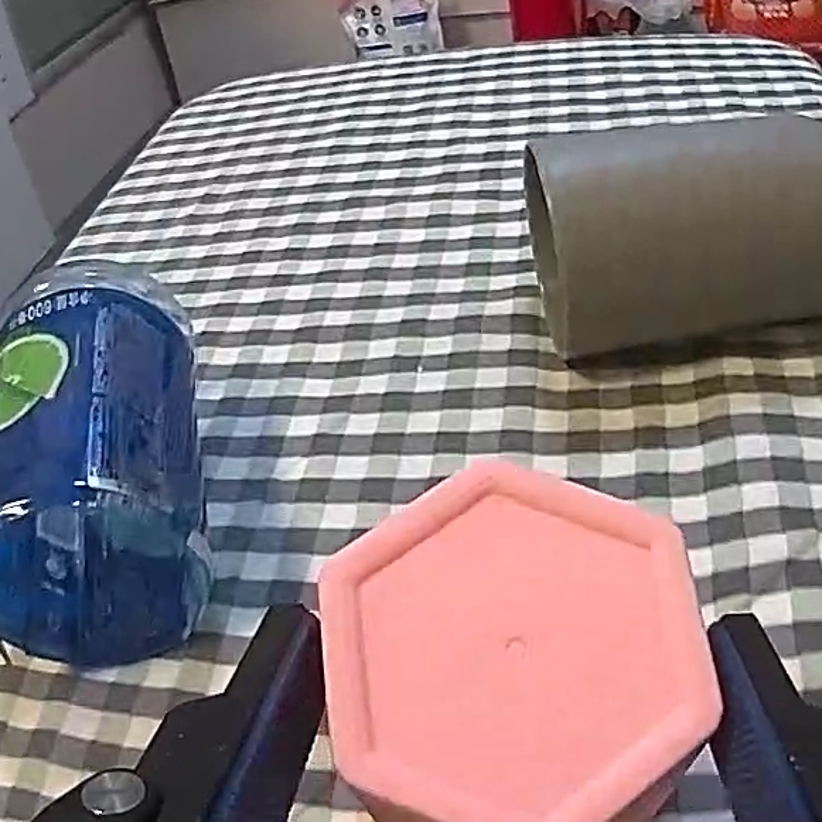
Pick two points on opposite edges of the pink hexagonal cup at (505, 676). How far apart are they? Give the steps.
Real span: about 4.7 cm
Edges: (326, 717), (706, 632)
Span in pixels = sqrt((706 - 326)^2 + (717 - 632)^2) = 389 px
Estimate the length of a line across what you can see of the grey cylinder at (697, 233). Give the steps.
Real span: about 7.0 cm
Edges: (687, 124), (709, 345)
Span in pixels = sqrt((709 - 687)^2 + (345 - 124)^2) = 222 px
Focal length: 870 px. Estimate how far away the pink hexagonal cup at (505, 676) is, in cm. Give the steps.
Depth = focal length * real span / span in pixels = 870 * 4.7 / 389 = 10.5 cm
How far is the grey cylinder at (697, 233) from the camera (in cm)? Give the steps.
Depth = focal length * real span / span in pixels = 870 * 7.0 / 222 = 27.4 cm
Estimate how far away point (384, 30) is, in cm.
169.9
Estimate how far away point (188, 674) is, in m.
0.21
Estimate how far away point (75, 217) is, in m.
1.57
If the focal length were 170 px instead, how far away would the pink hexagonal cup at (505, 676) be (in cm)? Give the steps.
Depth = focal length * real span / span in pixels = 170 * 4.7 / 389 = 2.1 cm
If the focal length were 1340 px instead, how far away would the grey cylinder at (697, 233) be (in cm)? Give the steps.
Depth = focal length * real span / span in pixels = 1340 * 7.0 / 222 = 42.3 cm
